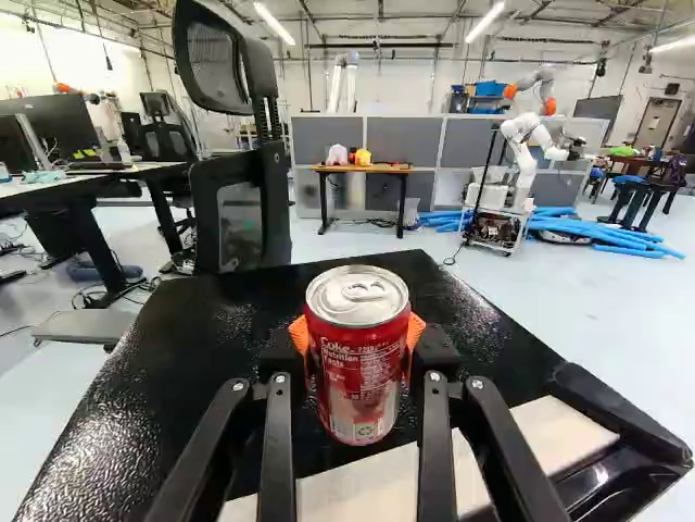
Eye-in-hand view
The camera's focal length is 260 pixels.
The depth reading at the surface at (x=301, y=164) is 309 cm.
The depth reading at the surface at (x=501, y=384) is 25 cm.
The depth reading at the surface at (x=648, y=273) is 226 cm.
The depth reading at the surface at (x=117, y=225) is 309 cm.
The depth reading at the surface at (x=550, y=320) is 167 cm.
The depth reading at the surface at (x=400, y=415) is 23 cm.
